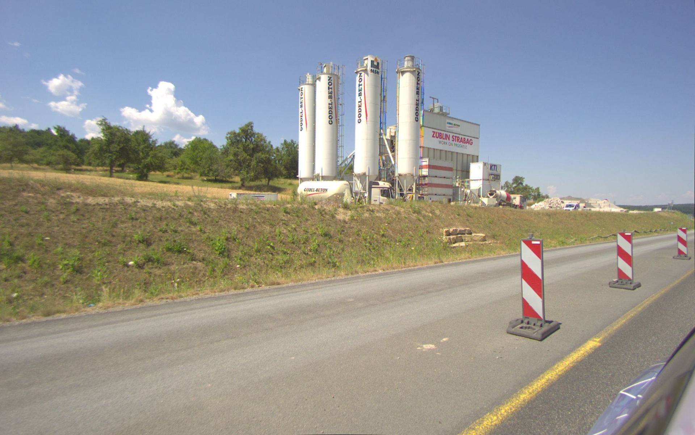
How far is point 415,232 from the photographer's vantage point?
57.8ft

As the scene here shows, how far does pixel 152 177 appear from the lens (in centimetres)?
7643

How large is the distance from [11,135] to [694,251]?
9298 centimetres

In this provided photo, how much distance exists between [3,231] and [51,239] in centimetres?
90

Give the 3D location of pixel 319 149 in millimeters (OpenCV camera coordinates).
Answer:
(-2953, -7561, 44282)

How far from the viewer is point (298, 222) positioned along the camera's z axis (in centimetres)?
1413

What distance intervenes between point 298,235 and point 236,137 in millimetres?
58210

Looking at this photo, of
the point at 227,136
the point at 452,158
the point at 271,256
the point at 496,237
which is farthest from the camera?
the point at 227,136

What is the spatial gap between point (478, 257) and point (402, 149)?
30.0 metres

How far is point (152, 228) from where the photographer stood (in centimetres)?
1041

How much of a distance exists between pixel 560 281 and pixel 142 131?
72412 mm

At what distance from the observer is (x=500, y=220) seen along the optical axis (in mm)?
25096

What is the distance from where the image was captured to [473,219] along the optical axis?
897 inches

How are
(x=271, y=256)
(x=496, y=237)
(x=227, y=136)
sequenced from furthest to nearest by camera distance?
1. (x=227, y=136)
2. (x=496, y=237)
3. (x=271, y=256)

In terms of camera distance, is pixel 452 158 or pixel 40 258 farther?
pixel 452 158

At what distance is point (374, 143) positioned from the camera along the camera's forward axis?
41624 millimetres

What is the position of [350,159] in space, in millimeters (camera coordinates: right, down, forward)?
(1068, -7086, 49029)

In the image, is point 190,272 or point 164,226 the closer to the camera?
point 190,272

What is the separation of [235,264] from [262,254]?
45.6 inches

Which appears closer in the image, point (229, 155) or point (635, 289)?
point (635, 289)

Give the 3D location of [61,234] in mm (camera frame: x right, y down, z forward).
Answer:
(-6939, 503, 8872)

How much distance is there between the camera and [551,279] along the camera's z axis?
28.4 feet

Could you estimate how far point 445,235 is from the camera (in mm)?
18753
